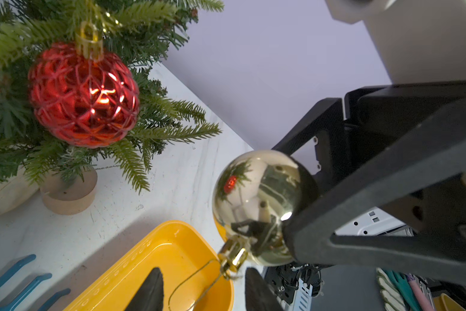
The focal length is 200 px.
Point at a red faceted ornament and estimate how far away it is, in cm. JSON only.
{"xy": [84, 95], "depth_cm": 9.8}
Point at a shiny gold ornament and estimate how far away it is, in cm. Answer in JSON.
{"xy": [256, 205], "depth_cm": 9.4}
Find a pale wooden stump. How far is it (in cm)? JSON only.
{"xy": [69, 192], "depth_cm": 30.7}
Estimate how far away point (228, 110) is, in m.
0.73
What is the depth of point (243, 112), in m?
0.71
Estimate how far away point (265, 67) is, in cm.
60.6
